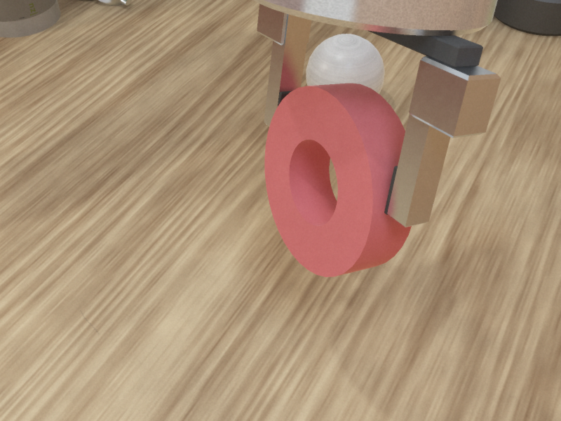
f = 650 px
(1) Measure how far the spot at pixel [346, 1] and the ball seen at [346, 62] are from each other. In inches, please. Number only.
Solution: 10.2
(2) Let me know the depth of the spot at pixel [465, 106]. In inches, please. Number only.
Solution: 6.9
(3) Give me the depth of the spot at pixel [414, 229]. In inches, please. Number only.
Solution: 15.2
